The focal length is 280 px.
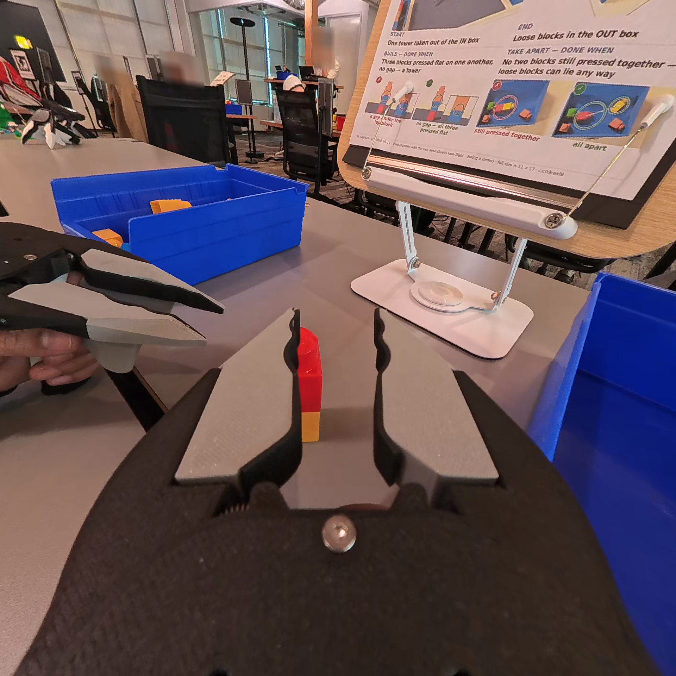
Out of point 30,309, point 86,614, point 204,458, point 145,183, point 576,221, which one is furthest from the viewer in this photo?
point 145,183

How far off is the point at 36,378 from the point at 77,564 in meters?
0.233

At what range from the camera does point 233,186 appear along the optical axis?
565 mm

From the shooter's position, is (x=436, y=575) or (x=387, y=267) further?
(x=387, y=267)

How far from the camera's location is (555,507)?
5.7 centimetres

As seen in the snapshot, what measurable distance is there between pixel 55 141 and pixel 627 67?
5.214 feet

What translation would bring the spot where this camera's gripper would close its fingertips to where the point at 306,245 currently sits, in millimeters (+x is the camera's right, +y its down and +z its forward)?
(-58, -158, 378)

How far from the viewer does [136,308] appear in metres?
0.182

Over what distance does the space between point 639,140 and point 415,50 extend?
0.725 feet

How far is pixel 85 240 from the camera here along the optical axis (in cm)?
21.5

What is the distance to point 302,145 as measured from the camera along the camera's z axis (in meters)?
2.652

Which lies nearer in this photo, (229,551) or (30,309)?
(229,551)

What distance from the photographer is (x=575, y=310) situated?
417mm

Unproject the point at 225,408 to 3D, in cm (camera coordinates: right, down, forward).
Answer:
(-3.1, 2.0, 7.9)

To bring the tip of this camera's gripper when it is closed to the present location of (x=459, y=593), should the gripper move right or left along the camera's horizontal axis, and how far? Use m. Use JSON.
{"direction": "right", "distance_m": 0.019}

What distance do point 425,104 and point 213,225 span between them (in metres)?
0.275

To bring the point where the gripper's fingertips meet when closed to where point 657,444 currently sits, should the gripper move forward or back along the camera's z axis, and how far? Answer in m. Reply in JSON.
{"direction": "forward", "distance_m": 0.093}

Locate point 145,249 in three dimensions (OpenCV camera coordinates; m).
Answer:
(-0.213, -0.097, 0.313)

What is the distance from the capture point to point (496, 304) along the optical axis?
37.7 cm

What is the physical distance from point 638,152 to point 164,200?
1.838ft

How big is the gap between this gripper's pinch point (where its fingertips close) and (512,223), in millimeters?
193

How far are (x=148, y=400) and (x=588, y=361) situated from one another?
1.441 feet

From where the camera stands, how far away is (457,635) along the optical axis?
0.129 feet

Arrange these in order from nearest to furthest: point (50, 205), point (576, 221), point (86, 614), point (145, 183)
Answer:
1. point (86, 614)
2. point (576, 221)
3. point (145, 183)
4. point (50, 205)

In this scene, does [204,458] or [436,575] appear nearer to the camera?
[436,575]

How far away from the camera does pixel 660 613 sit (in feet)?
0.521

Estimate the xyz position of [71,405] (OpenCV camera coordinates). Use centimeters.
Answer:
(-21.9, 5.5, 23.3)
